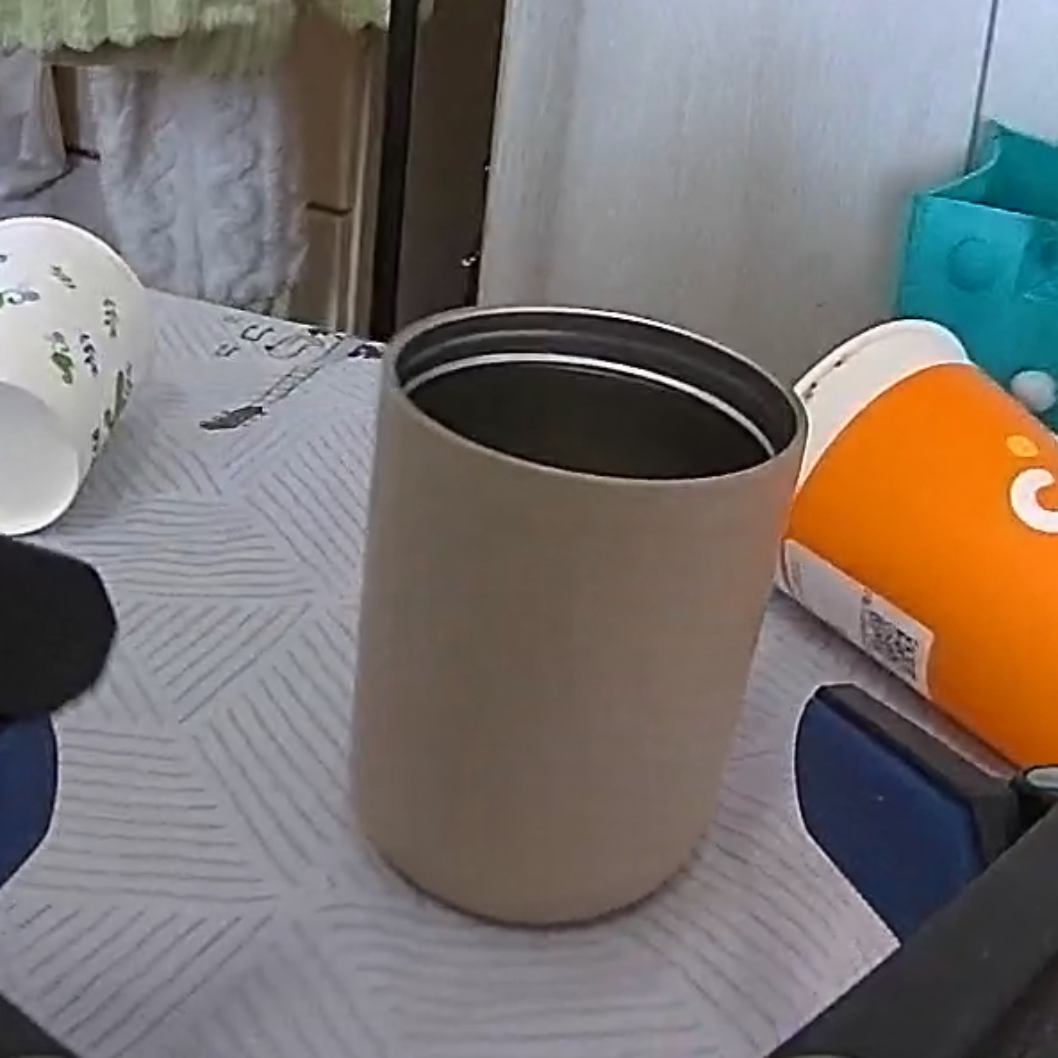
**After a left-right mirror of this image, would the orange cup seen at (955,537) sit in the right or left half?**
Left

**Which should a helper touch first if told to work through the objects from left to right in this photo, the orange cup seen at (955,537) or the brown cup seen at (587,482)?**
The brown cup

